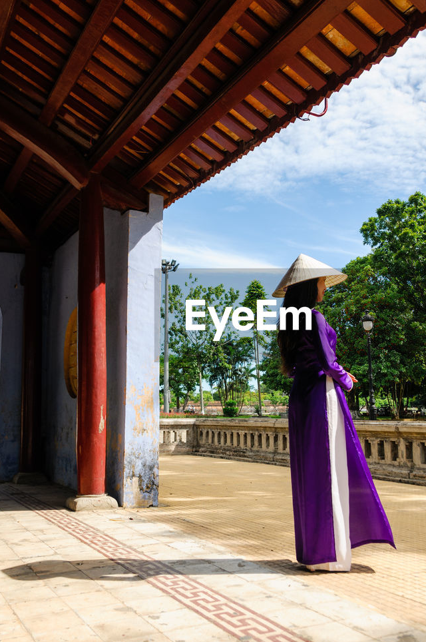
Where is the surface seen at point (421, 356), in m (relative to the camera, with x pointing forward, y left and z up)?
(22.80, -8.33, -1.42)

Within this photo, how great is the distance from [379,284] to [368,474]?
69.8ft

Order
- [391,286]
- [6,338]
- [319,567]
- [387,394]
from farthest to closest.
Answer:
[387,394]
[391,286]
[6,338]
[319,567]

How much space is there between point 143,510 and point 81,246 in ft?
10.4

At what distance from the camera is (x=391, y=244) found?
77.6 ft

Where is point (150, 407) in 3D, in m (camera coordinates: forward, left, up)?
(7.07, 0.75, -1.04)

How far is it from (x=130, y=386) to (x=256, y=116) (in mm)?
3390

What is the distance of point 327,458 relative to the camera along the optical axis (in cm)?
377

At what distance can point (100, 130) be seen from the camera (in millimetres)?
6935

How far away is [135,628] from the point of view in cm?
283

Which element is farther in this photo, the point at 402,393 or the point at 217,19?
the point at 402,393

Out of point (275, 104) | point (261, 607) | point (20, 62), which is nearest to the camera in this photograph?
point (261, 607)

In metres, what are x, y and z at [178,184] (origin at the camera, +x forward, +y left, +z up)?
(7.35, 0.44, 1.72)

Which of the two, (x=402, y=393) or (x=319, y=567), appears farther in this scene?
(x=402, y=393)

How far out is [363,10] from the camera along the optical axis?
4.15 metres

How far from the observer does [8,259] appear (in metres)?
10.2

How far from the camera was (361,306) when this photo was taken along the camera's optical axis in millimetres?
23773

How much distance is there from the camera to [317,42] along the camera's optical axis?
4.53m

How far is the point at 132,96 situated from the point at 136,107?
19 centimetres

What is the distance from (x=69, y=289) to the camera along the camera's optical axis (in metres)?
9.40

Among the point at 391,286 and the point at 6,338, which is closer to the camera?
the point at 6,338

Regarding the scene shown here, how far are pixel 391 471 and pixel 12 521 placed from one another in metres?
5.05

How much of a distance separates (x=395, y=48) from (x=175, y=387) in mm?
29113
